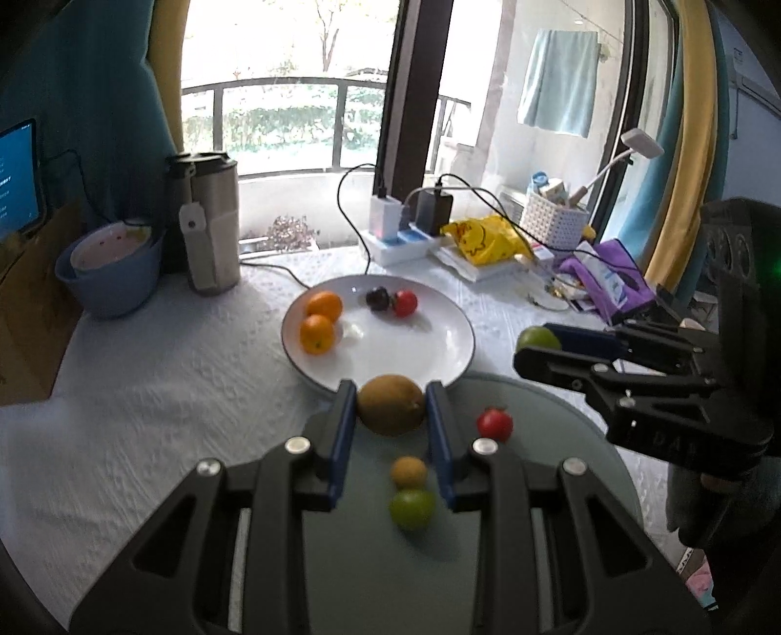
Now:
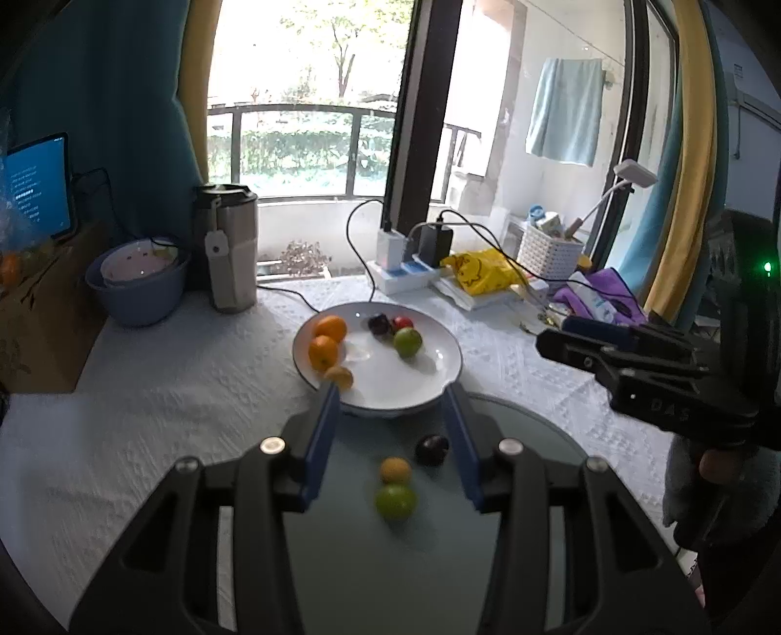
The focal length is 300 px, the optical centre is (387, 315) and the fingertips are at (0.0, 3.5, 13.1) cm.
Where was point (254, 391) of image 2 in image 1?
[240, 382]
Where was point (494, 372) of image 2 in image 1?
[506, 348]
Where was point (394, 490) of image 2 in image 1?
[410, 496]
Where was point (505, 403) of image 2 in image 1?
[521, 384]
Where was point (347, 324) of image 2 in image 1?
[343, 300]
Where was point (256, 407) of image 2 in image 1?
[243, 402]
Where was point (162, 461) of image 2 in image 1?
[143, 473]
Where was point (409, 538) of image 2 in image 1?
[429, 548]
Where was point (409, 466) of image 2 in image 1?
[425, 466]
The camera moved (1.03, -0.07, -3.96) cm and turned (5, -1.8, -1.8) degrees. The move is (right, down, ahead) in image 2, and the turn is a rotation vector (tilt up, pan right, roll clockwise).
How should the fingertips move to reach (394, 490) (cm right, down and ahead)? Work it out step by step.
In image 1: (410, 496)
Lens distortion: large, but it has little effect on this depth
Without the rotation = (410, 496) rotated by (-5, 1.8, 1.8) degrees = (415, 535)
Parallax in y = 535 - 490 = 45 px
Pixels from centre = 535 - 315 = 220 px
Depth = (focal length * move down - pixels from centre * move ahead) / parallax = (300 * (-0.07) - 220 * (-3.96)) / 45 = (-21 - (-871.2)) / 45 = 850.2 / 45 = 18.9 cm
Right of the camera ≈ 0.5 cm
Down from the camera ≈ 12.6 cm
From the fingertips = (right, down, depth) - fingertips = (0.5, 12.6, 18.9) - (0.0, 3.5, 13.1) = (0.5, 9.1, 5.8) cm
Between the fingers? no
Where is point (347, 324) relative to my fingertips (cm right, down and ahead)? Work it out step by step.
In image 1: (343, 300)
Lens distortion: small
Without the rotation = (343, 300) rotated by (-5, 1.8, 1.8) degrees = (353, 325)
Parallax in x = 353 - 347 = 6 px, too small to triangulate
Depth ≈ 36.7 cm
Right of the camera = (x - centre x) * depth / focal length = (347 - 387) * 36.7 / 300 = -4.9 cm
Down from the camera = (y - centre y) * depth / focal length = (324 - 315) * 36.7 / 300 = 1.1 cm
From the fingertips = (right, down, depth) - fingertips = (-4.9, 1.1, 36.7) - (0.0, 3.5, 13.1) = (-4.9, -2.4, 23.6) cm
Between the fingers? no
